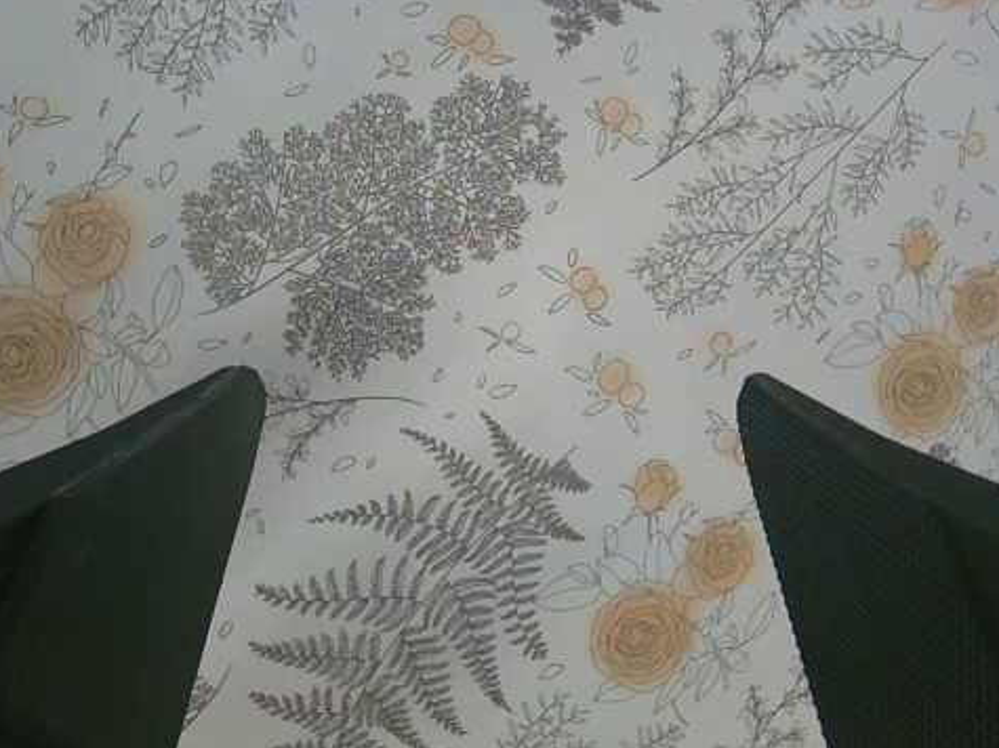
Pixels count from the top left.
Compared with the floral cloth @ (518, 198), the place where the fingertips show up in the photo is lower.
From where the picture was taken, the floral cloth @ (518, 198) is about 288 millimeters away.
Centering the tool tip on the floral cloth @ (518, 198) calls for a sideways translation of 7 millimeters right.
